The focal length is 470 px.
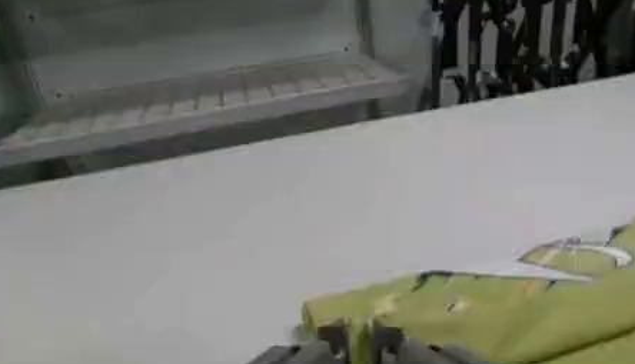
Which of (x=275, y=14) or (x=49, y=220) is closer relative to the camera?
(x=49, y=220)

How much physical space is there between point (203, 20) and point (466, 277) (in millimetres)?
1179

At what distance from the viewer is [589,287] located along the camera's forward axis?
270 millimetres

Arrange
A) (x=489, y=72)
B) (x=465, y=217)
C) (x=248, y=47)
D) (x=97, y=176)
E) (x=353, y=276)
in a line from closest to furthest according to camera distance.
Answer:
1. (x=353, y=276)
2. (x=465, y=217)
3. (x=97, y=176)
4. (x=489, y=72)
5. (x=248, y=47)

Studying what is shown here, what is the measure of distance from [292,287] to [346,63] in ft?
3.372

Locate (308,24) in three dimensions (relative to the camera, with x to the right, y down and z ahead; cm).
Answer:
(-2.5, -43.6, 135.5)

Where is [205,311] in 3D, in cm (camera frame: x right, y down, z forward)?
(-7.5, 8.7, 31.0)

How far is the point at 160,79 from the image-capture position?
132.9 cm

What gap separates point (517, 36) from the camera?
1216 mm

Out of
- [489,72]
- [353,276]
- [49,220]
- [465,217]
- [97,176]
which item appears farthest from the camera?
[489,72]

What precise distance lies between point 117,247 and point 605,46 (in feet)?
4.935

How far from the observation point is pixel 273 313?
0.299m

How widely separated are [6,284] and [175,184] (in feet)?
0.618

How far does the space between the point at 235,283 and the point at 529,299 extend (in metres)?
0.195

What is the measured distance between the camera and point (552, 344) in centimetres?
23.7

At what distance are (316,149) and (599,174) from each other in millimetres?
295

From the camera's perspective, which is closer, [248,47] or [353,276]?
[353,276]

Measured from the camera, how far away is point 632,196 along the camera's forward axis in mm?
372

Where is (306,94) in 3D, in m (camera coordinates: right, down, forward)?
(-0.022, -0.187, 1.040)

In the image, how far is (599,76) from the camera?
4.663 ft

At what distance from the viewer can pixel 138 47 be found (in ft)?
4.216

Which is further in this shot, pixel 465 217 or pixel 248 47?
pixel 248 47

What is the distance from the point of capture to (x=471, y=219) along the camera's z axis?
0.373 meters
